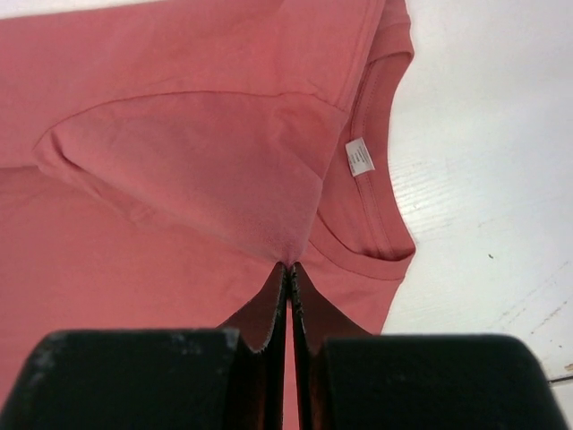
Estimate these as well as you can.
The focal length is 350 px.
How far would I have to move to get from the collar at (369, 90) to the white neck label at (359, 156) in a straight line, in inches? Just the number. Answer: 2.0
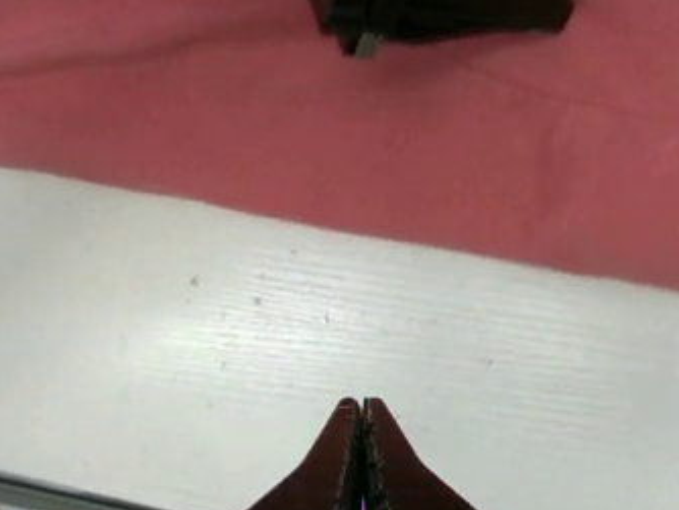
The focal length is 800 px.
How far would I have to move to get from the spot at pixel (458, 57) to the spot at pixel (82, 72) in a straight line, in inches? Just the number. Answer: 6.8
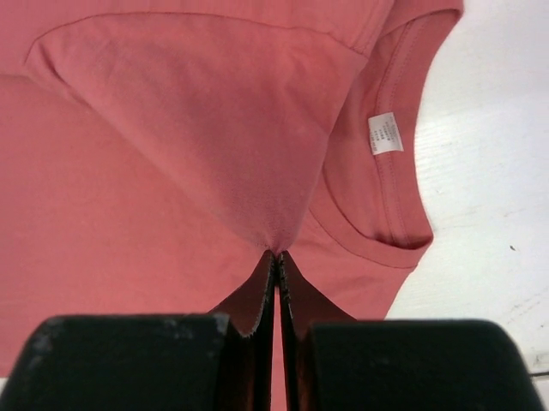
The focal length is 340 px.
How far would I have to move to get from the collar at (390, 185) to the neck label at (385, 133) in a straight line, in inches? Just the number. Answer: 1.7
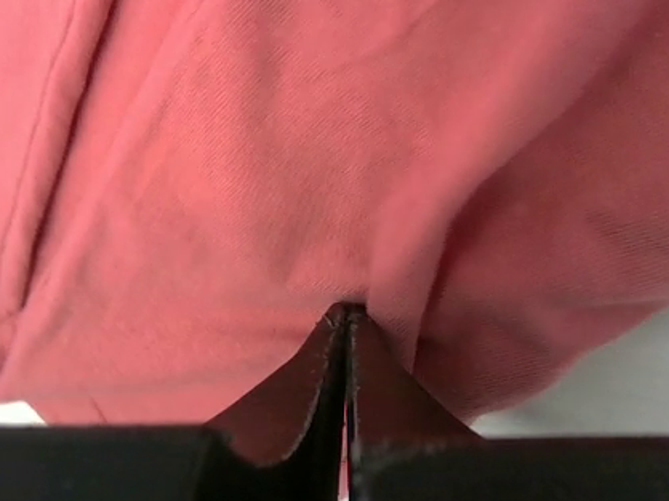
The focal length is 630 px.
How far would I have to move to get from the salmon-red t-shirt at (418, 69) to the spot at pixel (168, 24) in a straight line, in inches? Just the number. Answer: 2.7
